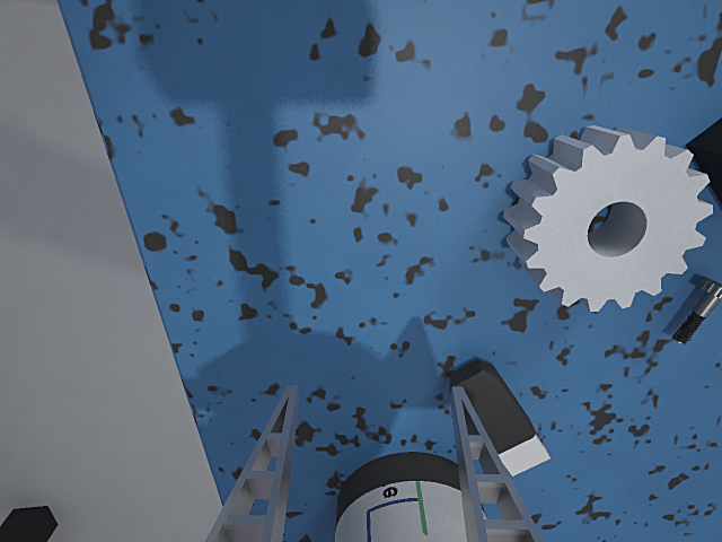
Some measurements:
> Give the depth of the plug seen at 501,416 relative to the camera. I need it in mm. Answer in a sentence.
Seen from the camera, the plug seen at 501,416 lies at a depth of 173 mm.
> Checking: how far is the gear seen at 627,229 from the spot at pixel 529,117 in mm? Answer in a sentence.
The spot at pixel 529,117 lies at a distance from the gear seen at 627,229 of about 45 mm.
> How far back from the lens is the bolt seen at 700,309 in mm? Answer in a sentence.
The bolt seen at 700,309 is at a depth of 161 mm.
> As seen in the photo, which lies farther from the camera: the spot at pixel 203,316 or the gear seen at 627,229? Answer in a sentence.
From the camera's viewpoint, the farther of the spot at pixel 203,316 and the gear seen at 627,229 is the spot at pixel 203,316.
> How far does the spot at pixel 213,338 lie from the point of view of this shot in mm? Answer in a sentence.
The z-distance from the camera to the spot at pixel 213,338 is 172 mm.
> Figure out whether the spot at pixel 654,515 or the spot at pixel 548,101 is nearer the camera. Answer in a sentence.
Weighing the spot at pixel 548,101 against the spot at pixel 654,515 for camera distance, the nearer is the spot at pixel 548,101.
